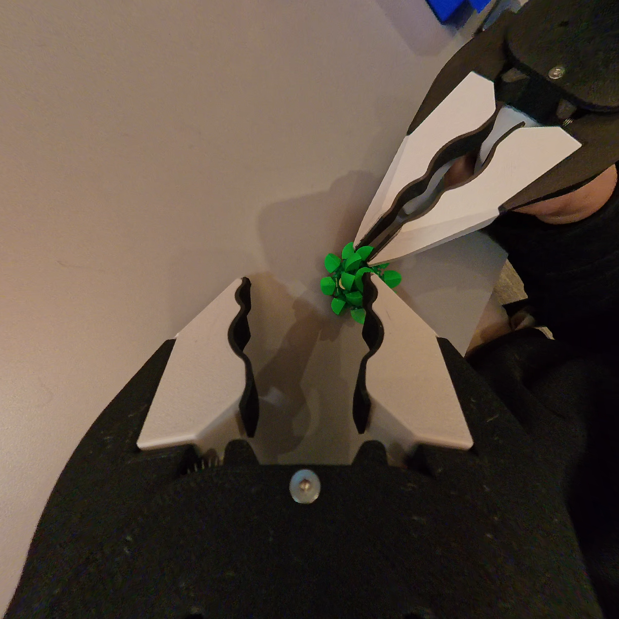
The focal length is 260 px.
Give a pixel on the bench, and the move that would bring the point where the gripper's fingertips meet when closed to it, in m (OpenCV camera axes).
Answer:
(134,167), offset (-0.090, -0.058, -0.019)

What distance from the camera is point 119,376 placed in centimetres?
12.3

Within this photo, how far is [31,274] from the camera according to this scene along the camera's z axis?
0.113 meters

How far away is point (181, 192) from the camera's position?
14.2 cm

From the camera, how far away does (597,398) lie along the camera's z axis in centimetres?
19.6

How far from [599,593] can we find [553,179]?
0.217m

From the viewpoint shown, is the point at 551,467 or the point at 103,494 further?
the point at 551,467

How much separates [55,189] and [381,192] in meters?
0.158

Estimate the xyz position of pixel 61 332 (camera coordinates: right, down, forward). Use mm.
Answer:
(-111, 10, 116)

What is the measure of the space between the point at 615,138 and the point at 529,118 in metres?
0.040

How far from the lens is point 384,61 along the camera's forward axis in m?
0.218

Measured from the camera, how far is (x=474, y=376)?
79 millimetres

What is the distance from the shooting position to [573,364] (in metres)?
0.221

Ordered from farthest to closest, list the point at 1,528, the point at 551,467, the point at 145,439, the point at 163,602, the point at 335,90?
the point at 335,90 > the point at 551,467 > the point at 1,528 > the point at 145,439 > the point at 163,602

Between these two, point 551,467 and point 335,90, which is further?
point 335,90

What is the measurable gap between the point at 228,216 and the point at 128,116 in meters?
0.067

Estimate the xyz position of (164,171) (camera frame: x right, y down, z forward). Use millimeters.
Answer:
(-78, -74, 139)

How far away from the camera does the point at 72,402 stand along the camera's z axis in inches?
4.54
